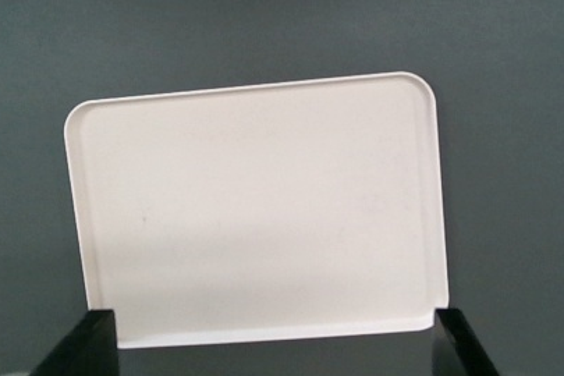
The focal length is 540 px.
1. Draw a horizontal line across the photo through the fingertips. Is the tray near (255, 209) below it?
No.
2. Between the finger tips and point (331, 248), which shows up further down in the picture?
The finger tips are further down in the picture.
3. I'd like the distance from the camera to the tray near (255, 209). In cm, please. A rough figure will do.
The depth is 56 centimetres.
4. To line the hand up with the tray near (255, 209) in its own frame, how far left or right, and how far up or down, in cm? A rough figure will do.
It's 4 centimetres left and 8 centimetres down in the gripper's frame.
